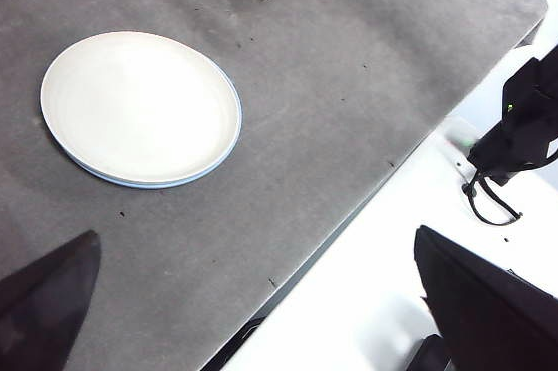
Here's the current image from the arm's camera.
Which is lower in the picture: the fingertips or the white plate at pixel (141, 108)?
In the picture, the fingertips appear lower than the white plate at pixel (141, 108).

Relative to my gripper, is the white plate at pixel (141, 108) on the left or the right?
Left, no doubt.

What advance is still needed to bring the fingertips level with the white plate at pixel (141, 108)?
375 millimeters forward.

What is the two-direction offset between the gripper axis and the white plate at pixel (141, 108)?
It's 131 millimeters left and 81 millimeters down.

